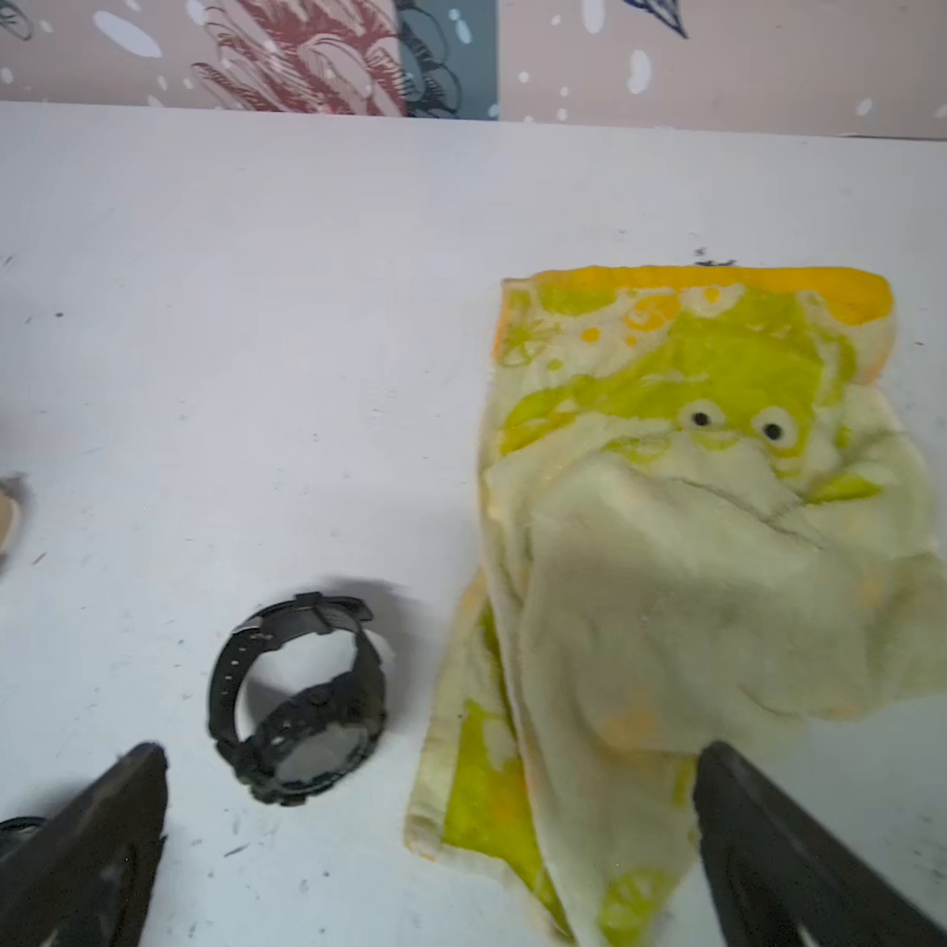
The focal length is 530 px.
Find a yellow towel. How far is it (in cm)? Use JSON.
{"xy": [701, 574], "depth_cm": 23.4}
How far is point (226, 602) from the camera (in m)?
0.27
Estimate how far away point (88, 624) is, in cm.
27.8
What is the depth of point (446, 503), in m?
0.28
